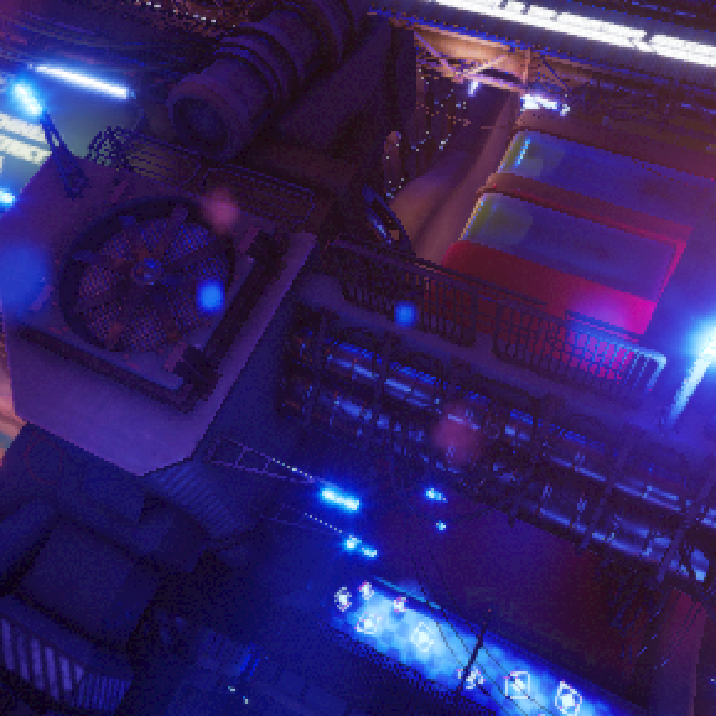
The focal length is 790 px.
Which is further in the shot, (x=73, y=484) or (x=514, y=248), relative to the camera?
(x=514, y=248)

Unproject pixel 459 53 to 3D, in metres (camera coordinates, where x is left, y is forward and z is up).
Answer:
(-6.02, 46.76, 18.42)

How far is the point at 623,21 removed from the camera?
145ft

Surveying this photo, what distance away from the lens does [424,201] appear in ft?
164

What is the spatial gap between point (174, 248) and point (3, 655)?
9.24m

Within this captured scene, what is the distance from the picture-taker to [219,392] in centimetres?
1582

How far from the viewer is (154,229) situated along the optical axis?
56.1 feet

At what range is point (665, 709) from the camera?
101 ft

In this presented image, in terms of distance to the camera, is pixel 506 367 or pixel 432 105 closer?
pixel 506 367

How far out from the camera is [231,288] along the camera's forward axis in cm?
1569

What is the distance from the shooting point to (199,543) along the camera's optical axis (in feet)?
64.3

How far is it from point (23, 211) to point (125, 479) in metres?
6.78

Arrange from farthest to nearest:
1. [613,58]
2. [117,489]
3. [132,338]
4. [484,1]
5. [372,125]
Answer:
[484,1] → [613,58] → [372,125] → [117,489] → [132,338]

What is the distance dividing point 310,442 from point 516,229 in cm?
2058

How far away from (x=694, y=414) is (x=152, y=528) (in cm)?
1141

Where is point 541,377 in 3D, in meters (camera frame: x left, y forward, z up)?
(-3.57, 15.83, -0.33)

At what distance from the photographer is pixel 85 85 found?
25778 mm

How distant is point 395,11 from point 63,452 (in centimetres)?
3573

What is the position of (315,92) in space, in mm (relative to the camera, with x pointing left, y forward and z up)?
(1393, 24985, 8612)

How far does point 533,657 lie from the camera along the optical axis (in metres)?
32.0

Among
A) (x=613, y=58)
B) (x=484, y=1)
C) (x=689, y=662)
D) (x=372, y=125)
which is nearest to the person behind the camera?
(x=372, y=125)

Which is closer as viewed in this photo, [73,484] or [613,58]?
[73,484]

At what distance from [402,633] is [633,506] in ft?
60.1
